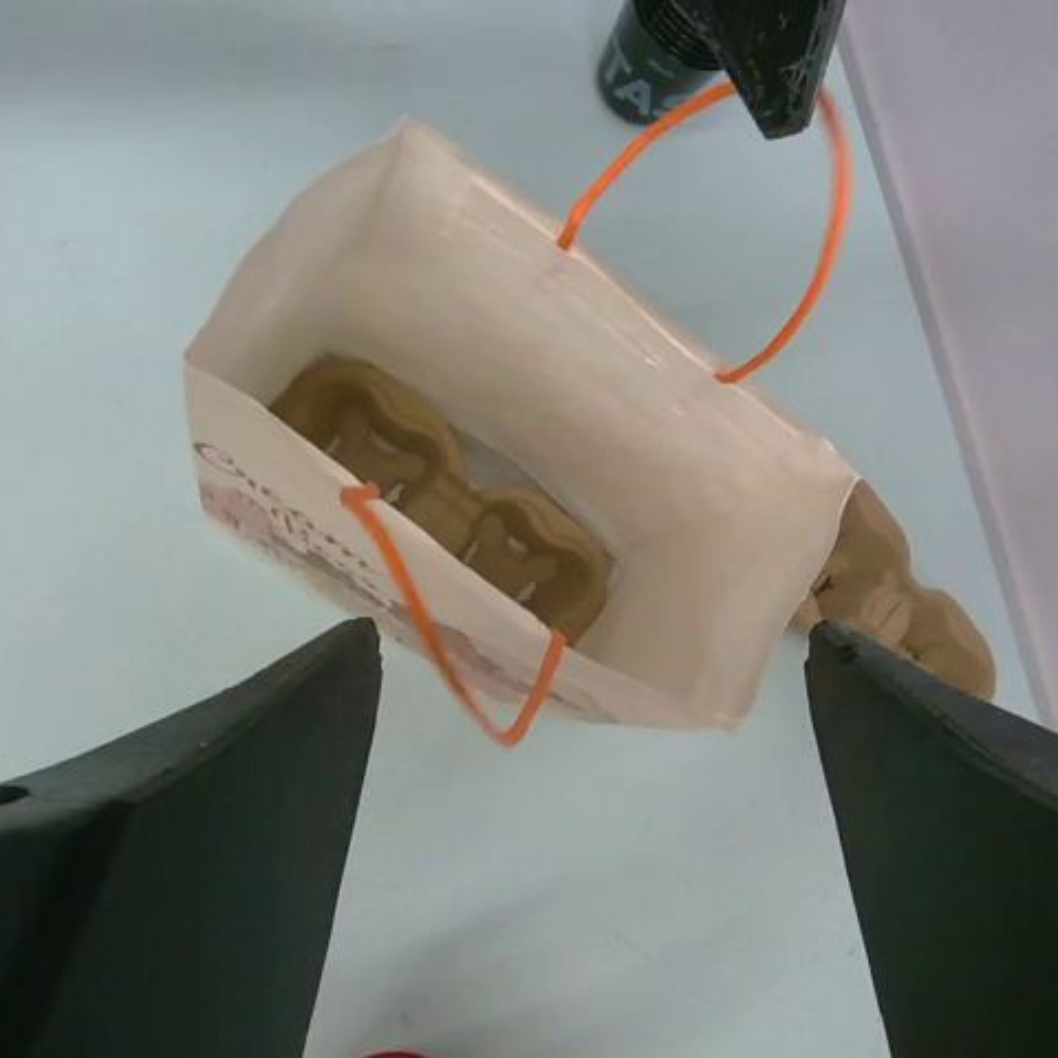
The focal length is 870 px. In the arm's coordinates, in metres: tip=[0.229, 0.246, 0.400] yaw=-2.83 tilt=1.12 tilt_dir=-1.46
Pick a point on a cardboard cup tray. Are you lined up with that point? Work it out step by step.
Cardboard cup tray: at (446, 512)
Going straight down, the gripper lands at: (337, 682)
Error right in the image ≈ 0.048 m
Error up in the image ≈ 0.093 m
Image right, in the arm's axes = (cos(yaw), sin(yaw)) = (cos(-2.83), sin(-2.83)) = (-0.952, -0.307)
Image up, in the arm's axes = (-sin(yaw), cos(yaw)) = (0.307, -0.952)
Move = error right × image right + error up × image up = 0.048 × (-0.952, -0.307) + 0.093 × (0.307, -0.952) = (-0.017, -0.103) m
New position = tip + move = (0.229, 0.246) + (-0.017, -0.103) = (0.212, 0.143) m
Distance to move = √((-0.017)² + (-0.103)²) = 0.104 m
Lined up (within 0.02 m)? 0.104 ≥ 0.02, so no
